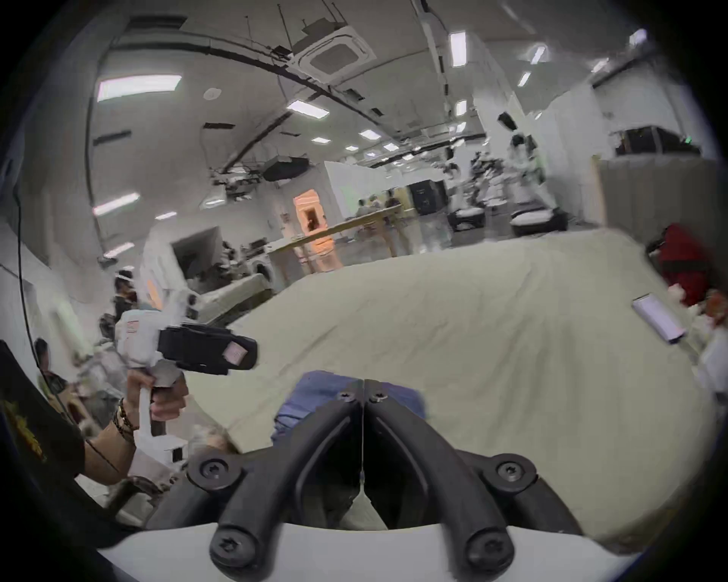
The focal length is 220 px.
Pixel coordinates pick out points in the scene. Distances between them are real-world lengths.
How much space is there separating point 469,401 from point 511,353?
0.13 meters

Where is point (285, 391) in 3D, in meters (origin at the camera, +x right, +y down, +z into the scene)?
(-0.172, 0.220, 0.416)

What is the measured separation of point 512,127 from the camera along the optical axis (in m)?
1.51

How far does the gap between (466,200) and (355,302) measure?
3709 mm

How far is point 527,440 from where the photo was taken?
0.559ft

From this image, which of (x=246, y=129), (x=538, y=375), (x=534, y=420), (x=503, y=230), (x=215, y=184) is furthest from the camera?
(x=215, y=184)

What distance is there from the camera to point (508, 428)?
0.658 feet

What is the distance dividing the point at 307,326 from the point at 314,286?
0.56 m

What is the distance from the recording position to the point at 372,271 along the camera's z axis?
3.725 feet

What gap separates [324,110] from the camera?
143.61 inches

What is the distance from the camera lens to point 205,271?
604.6 centimetres

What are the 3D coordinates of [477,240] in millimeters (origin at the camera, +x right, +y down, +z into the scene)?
(1599, -711, 2712)

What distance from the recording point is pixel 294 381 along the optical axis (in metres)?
0.44

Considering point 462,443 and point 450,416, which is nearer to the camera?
point 462,443

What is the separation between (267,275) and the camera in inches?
115.22

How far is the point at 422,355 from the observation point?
404 mm

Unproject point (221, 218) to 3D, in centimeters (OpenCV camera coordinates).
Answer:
(-506.0, -258.0, 626.1)

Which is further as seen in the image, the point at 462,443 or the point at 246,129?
the point at 246,129

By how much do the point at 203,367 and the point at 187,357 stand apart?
21mm

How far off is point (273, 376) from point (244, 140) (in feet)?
26.37

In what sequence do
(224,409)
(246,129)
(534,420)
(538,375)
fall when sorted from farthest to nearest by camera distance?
(246,129), (224,409), (538,375), (534,420)

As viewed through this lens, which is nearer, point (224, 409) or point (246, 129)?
point (224, 409)

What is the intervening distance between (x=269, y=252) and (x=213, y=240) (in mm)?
5517
